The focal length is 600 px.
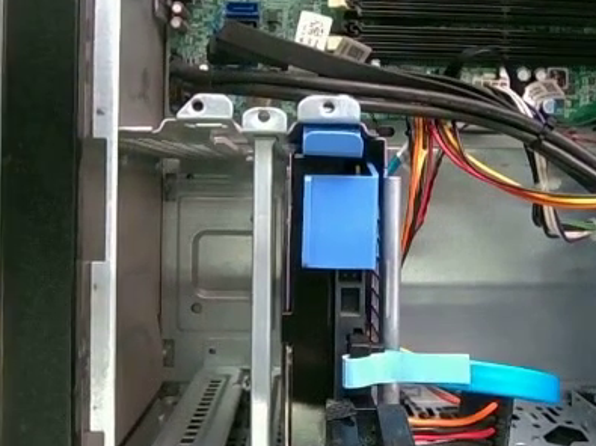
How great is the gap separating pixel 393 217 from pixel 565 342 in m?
0.205

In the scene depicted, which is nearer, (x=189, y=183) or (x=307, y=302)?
(x=307, y=302)

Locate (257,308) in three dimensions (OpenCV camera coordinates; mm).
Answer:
(-11, 24, 172)

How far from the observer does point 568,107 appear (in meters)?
0.303

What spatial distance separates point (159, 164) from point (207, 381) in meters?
0.112

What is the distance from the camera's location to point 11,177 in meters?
0.150

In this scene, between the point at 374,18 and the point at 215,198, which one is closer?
the point at 374,18

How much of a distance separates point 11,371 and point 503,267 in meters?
0.252

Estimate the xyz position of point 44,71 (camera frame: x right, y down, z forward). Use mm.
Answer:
(-63, -38, 148)

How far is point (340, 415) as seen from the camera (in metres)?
0.172

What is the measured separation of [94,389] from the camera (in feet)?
0.523

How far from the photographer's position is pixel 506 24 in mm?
296

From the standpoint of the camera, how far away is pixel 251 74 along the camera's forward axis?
9.62 inches

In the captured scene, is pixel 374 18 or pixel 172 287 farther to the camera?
pixel 172 287

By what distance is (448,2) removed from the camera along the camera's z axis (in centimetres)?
29.5

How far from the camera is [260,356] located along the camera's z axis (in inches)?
6.78

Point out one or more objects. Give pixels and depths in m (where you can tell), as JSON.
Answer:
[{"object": "cables", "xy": [545, 198]}, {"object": "disk", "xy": [337, 225], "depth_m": 0.166}, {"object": "drive cage", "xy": [208, 276], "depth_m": 0.323}]

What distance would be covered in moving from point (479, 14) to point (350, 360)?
20.8 centimetres
